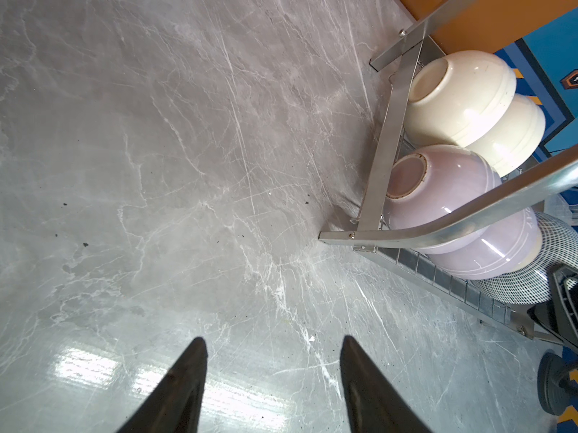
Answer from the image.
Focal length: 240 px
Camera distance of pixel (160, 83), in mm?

The depth is 228 mm.

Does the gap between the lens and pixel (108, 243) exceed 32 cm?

no

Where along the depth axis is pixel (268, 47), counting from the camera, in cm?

It's roughly 28.8 cm from the lens.

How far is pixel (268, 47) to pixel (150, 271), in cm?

Looks like 26.9 cm.

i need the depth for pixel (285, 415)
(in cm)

Roughly 27.1 cm.

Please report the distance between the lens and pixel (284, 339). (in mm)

I'd estimate 276 mm.

